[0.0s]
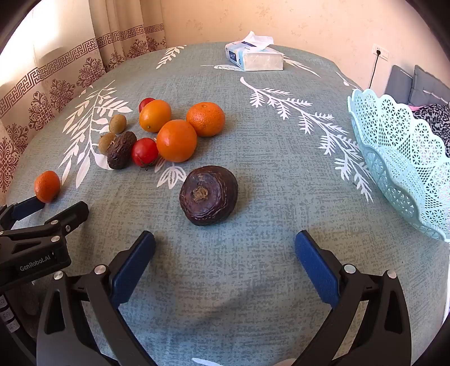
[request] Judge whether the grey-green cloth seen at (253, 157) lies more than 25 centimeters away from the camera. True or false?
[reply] False
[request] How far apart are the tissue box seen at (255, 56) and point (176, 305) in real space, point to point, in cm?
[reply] roughly 37.7 centimeters
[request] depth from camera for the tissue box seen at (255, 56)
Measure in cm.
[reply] Close to 26.3 centimeters.
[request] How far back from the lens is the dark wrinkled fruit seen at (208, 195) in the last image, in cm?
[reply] Around 10.7 centimeters.
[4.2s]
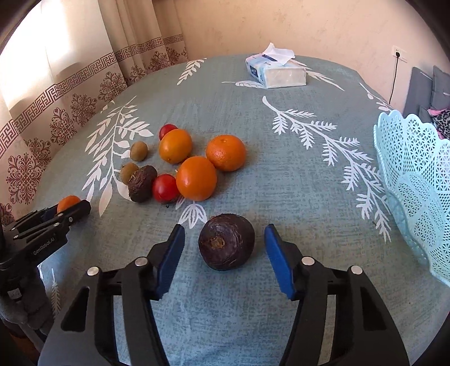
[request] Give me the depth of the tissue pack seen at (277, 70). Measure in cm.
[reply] Around 25.6 centimeters.
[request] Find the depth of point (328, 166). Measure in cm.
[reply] Roughly 15.7 centimeters from the viewpoint.
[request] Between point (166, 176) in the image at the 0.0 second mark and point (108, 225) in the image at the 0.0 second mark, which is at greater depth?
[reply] That's point (166, 176) in the image at the 0.0 second mark.
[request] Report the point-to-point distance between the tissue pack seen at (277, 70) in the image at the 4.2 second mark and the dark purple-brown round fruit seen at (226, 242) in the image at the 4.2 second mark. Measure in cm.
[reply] Straight line: 30.4 centimeters.
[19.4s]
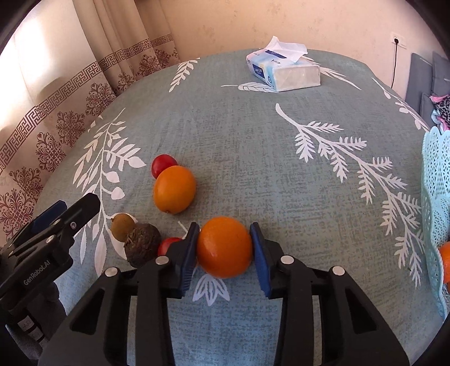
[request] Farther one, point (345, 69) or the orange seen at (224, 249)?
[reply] The more distant is point (345, 69).
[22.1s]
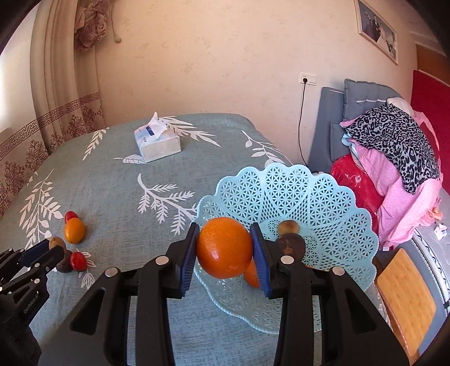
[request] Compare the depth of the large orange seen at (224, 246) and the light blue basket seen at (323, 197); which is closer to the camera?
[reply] The large orange sits closer.
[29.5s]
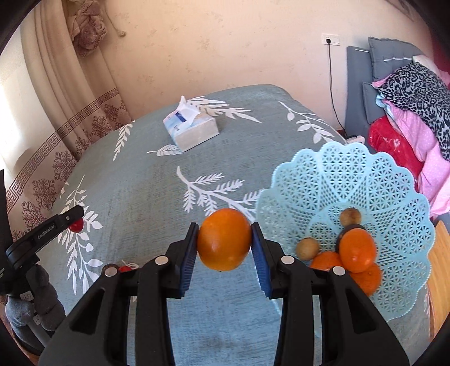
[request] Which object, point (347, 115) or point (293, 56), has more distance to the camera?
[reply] I think point (347, 115).
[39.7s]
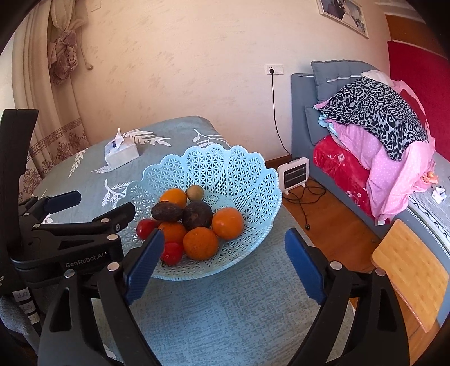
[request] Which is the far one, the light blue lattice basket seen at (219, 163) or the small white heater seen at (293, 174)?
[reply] My answer is the small white heater.
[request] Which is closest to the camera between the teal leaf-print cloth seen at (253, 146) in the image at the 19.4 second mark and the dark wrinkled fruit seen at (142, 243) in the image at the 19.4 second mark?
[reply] the dark wrinkled fruit
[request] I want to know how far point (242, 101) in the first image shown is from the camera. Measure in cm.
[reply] 21.2 centimeters, roughly.
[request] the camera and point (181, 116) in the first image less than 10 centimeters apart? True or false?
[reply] False
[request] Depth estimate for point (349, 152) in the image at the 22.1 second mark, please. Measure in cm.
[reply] Point (349, 152) in the image at the 22.1 second mark sits about 109.6 centimeters away.
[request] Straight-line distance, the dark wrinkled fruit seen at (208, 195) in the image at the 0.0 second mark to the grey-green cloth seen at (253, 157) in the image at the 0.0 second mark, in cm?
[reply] Roughly 6.5 centimeters.
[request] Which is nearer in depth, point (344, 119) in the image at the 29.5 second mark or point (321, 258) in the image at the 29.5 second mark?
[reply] Point (321, 258) in the image at the 29.5 second mark is in front.
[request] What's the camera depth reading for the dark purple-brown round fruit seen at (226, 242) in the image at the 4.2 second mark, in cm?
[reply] The camera is 10.8 centimeters from the dark purple-brown round fruit seen at (226, 242) in the image at the 4.2 second mark.
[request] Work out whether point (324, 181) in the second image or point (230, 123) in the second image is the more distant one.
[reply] Point (230, 123) in the second image.
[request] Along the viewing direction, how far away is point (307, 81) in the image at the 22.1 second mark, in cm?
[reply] 107.8 centimeters.
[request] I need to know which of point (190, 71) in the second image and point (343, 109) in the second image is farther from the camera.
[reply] My answer is point (190, 71) in the second image.
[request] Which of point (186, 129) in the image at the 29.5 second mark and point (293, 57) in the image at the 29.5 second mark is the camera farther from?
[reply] Point (293, 57) in the image at the 29.5 second mark is deeper.
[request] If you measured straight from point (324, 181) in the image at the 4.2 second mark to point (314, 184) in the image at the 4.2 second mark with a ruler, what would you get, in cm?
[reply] 1.3 centimeters or so.
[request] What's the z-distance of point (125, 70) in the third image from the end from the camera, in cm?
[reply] I'd say 79.7 centimeters.
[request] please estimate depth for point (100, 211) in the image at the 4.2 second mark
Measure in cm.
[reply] That's 16.9 centimeters.
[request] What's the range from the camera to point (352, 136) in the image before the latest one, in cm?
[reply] It's 116.7 centimeters away.
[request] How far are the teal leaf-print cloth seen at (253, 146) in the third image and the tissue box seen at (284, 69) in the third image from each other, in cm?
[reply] My estimate is 14.7 centimeters.
